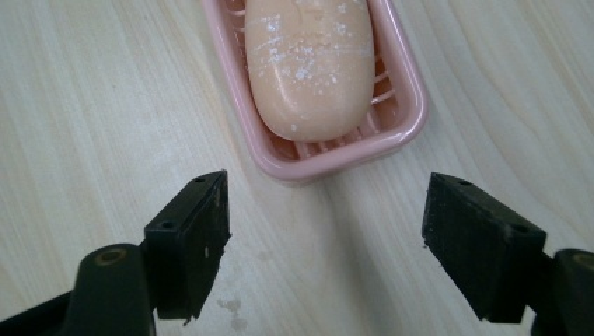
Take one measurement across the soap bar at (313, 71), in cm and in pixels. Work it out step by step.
Real size ≈ 5.6 cm
Opposite edges: (248, 71), (374, 71)
Size in the image = 374 - 248 = 126 px
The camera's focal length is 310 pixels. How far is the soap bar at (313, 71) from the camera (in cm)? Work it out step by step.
Distance = focal length * real size / size in the image = 310 * 5.6 / 126 = 13.8 cm
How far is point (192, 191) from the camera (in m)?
0.083
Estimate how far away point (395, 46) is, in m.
0.140
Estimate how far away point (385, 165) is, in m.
0.167
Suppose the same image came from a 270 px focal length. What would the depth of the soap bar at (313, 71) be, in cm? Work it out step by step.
Distance = focal length * real size / size in the image = 270 * 5.6 / 126 = 12.0 cm
